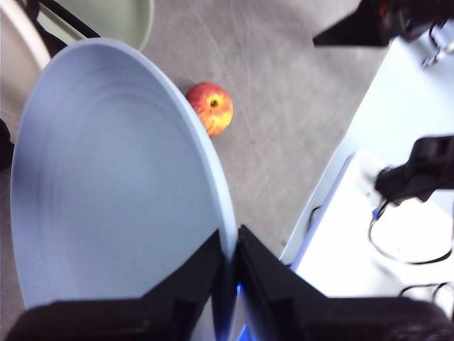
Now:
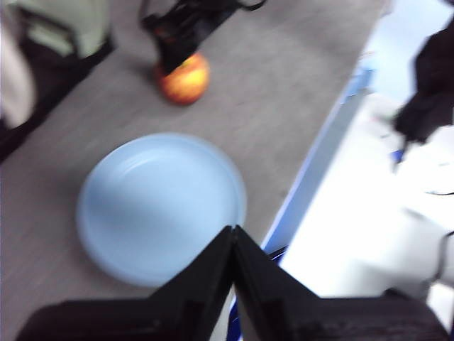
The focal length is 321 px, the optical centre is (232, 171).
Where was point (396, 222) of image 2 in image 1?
[368, 277]
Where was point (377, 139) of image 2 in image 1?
[362, 195]
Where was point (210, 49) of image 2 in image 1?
[228, 75]
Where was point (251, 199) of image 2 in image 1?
hidden
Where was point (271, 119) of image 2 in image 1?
[278, 164]
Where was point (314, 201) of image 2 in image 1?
[308, 252]
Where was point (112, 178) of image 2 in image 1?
hidden
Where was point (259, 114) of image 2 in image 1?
[269, 156]
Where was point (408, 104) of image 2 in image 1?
[394, 175]
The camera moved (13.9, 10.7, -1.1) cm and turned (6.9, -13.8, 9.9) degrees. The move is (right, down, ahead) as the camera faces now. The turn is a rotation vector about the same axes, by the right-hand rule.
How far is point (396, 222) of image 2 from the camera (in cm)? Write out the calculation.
In image 1: (368, 277)
Lens distortion: small
With the camera's turn undone = (368, 277) rotated by (-6.9, 13.8, -9.9) degrees = (507, 305)
Parallax in x = 507 - 396 = 111 px
Pixels from centre = 507 - 232 = 275 px
Depth = (focal length * move right - pixels from centre * move ahead) / parallax = (321 * 13.9 - 275 * (-1.1)) / 111 = (4461.9 - (-302.5)) / 111 = 4764.4 / 111 = 42.9 cm
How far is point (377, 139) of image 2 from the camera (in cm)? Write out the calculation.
In image 1: (362, 195)
Lens distortion: small
With the camera's turn undone = (362, 195) rotated by (-6.9, 13.8, -9.9) degrees = (473, 207)
Parallax in x = 473 - 377 = 96 px
Pixels from centre = 473 - 232 = 241 px
Depth = (focal length * move right - pixels from centre * move ahead) / parallax = (321 * 13.9 - 241 * (-1.1)) / 96 = (4461.9 - (-265.1)) / 96 = 4727 / 96 = 49.2 cm
